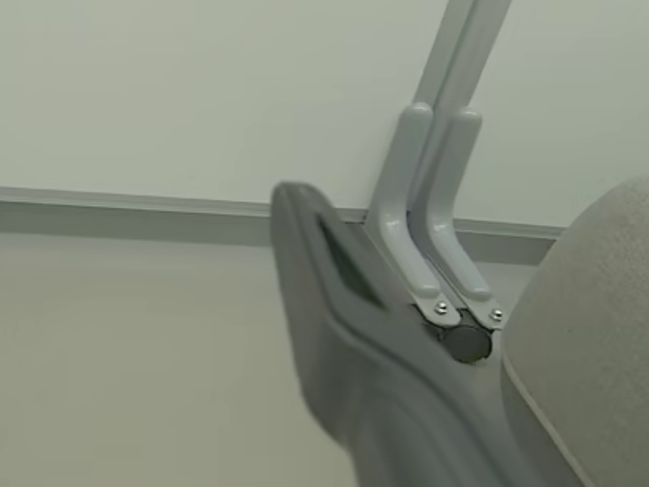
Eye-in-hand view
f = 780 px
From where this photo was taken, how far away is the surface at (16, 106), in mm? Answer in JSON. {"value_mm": 799}
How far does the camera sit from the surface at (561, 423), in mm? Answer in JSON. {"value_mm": 736}
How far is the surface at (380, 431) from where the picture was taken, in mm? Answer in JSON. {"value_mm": 81}
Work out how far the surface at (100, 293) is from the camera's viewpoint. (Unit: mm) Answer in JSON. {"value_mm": 869}
